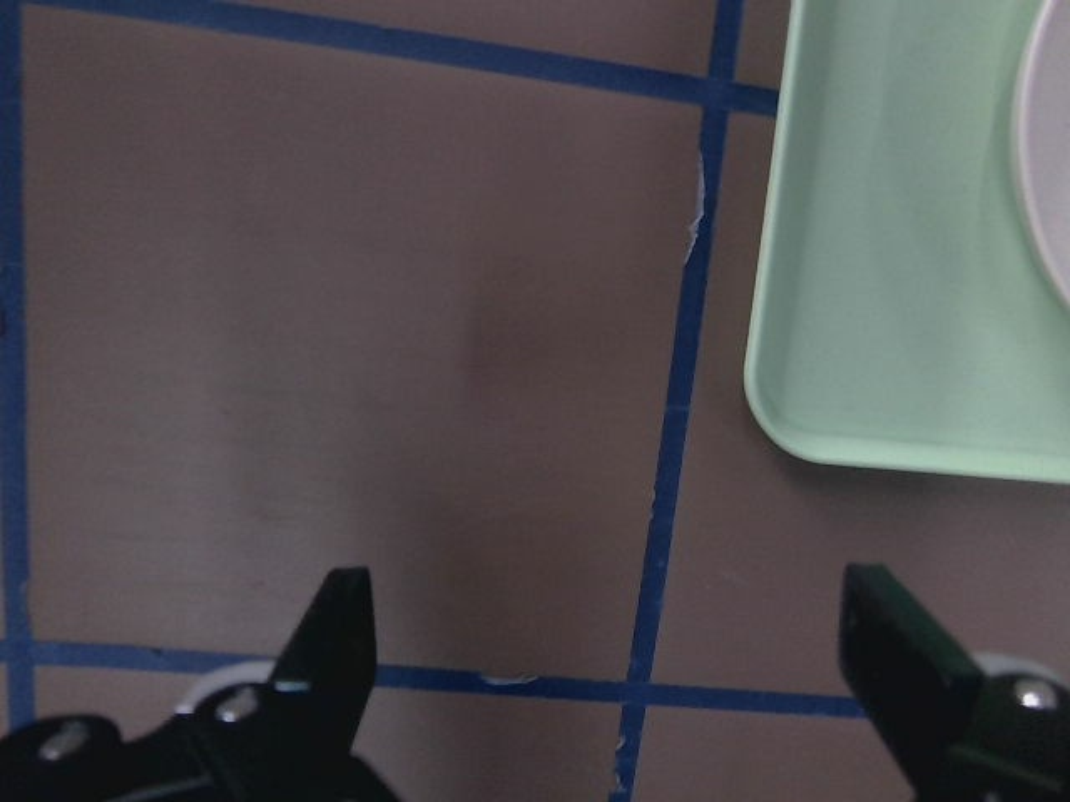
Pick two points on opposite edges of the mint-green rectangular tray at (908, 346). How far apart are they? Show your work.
True span ≈ 10.5 cm
Edges: (763, 240), (1029, 240)
Span in the image = 1029 - 763 = 266 px
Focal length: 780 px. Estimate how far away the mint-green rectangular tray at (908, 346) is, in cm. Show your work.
Distance = focal length * true span / span in the image = 780 * 10.5 / 266 = 30.8 cm
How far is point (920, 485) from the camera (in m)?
0.314
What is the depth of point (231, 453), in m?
0.287
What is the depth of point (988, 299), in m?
0.301
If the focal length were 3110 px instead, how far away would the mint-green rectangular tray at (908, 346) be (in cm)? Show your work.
Distance = focal length * true span / span in the image = 3110 * 10.5 / 266 = 122.8 cm
